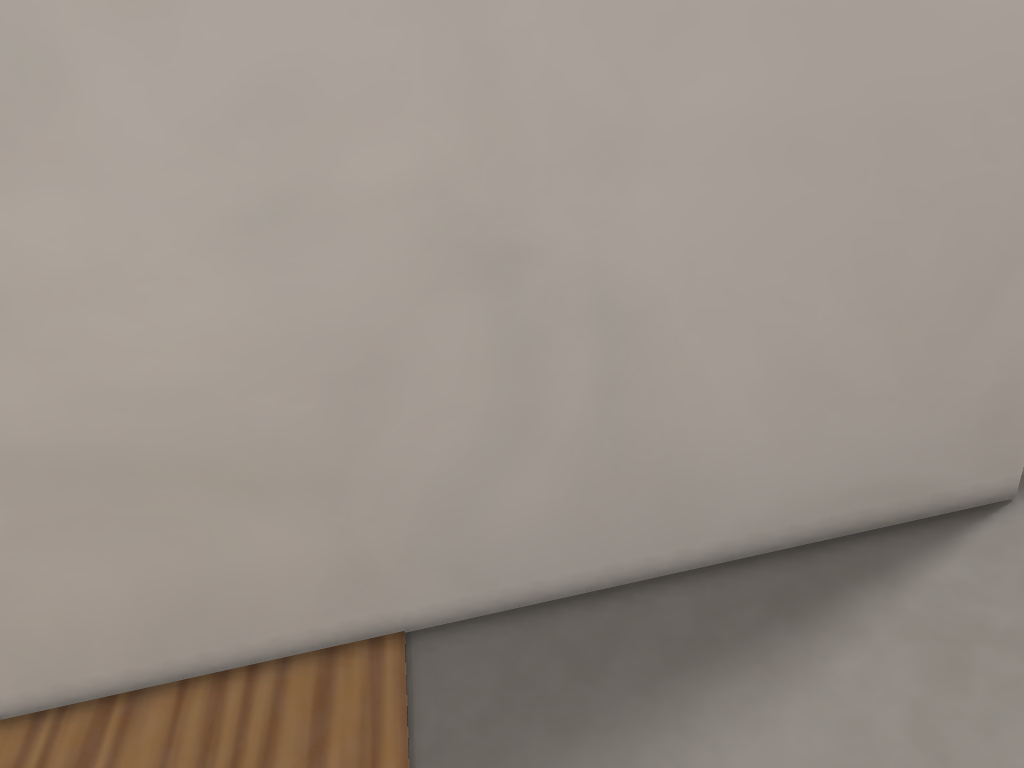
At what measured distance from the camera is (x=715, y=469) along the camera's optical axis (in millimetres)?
967

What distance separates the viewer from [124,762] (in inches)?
38.55

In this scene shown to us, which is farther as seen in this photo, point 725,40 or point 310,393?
point 310,393

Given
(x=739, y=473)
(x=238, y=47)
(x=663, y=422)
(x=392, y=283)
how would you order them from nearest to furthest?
(x=238, y=47) → (x=392, y=283) → (x=663, y=422) → (x=739, y=473)

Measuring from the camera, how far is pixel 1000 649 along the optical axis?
0.908m

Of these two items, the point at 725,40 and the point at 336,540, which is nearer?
the point at 725,40

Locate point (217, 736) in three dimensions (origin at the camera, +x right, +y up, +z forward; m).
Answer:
(-0.349, -0.418, 0.985)

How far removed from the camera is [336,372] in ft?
2.695

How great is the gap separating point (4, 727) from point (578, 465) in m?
0.800

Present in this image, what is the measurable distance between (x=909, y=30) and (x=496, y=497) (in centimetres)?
60.6

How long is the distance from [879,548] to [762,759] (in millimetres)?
327

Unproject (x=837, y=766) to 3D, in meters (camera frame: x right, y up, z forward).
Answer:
(0.328, -0.386, 0.839)

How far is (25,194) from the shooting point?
26.84 inches

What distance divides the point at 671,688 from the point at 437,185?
2.002 feet

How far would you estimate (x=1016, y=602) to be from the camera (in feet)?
3.115

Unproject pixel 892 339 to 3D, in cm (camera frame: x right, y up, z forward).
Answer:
(40.6, 4.8, 88.9)

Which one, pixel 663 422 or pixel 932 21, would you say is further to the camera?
pixel 663 422

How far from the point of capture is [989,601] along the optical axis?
956 mm

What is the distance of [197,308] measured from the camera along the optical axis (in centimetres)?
76.2

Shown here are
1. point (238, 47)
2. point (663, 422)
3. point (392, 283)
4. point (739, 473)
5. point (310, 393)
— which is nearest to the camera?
point (238, 47)

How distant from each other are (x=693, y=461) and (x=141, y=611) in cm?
66.9

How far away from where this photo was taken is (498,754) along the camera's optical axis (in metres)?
0.911

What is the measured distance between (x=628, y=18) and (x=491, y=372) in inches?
13.89
